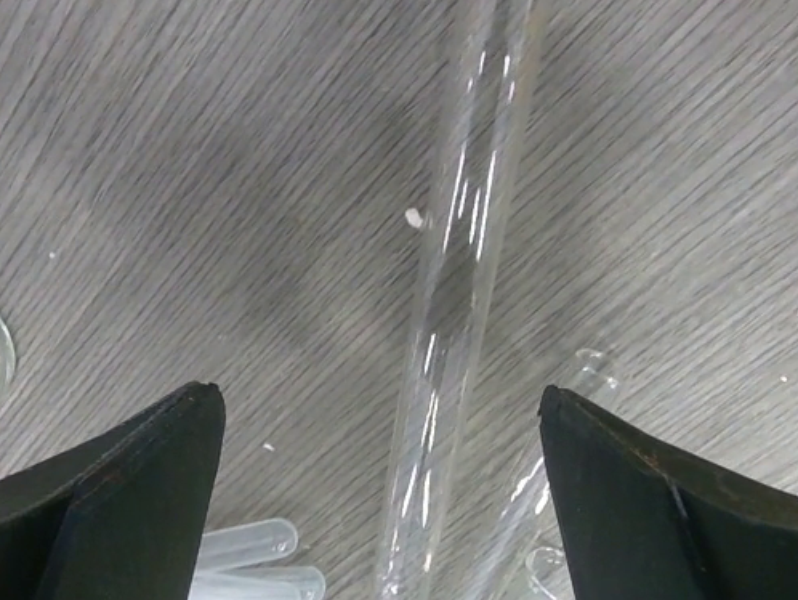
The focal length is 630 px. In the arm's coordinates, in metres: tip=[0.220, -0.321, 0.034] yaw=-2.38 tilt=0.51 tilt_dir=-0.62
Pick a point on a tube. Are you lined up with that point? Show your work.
Tube: at (500, 21)
Where the gripper would land: (388, 361)
Offset right in the picture ≈ 0.024 m
Offset up in the picture ≈ 0.082 m
Picture right, in the arm's axes = (cos(yaw), sin(yaw)) = (cos(-2.38), sin(-2.38)) = (-0.724, -0.690)
Picture up, in the arm's axes = (-sin(yaw), cos(yaw)) = (0.690, -0.724)
Move = offset right * picture right + offset up * picture up = 0.024 * (-0.724, -0.690) + 0.082 * (0.690, -0.724) = (0.039, -0.076) m
New position = tip + move = (0.220, -0.321) + (0.039, -0.076) = (0.259, -0.397) m
Distance to move = sqrt(0.039^2 + (-0.076)^2) = 0.085 m
Lined up (within 0.02 m)? 0.085 >= 0.02, so no
